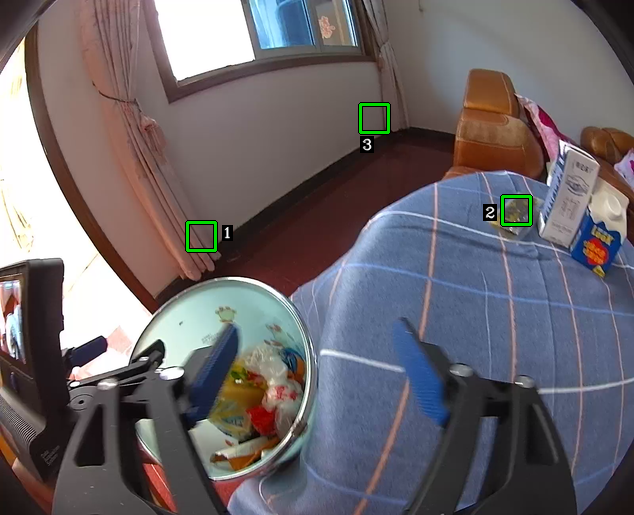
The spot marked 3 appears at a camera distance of 6.4 ft.
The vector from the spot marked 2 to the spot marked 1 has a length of 3.5 ft.
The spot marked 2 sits 0.8 ft from the camera.
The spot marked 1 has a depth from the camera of 3.2 ft.
